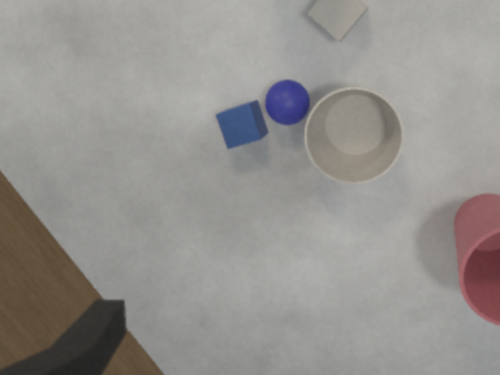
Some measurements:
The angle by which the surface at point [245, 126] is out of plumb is 90 degrees.
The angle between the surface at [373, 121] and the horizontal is 0 degrees.
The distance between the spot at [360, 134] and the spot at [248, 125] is 100 mm.
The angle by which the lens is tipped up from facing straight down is 22 degrees.
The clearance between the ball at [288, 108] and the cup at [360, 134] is 10 mm.
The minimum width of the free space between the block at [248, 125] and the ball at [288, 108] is 10 mm.
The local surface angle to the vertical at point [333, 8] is 90 degrees.
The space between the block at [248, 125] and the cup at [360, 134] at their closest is 45 mm.
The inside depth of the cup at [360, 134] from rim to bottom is 53 mm.
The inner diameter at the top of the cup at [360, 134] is 74 mm.
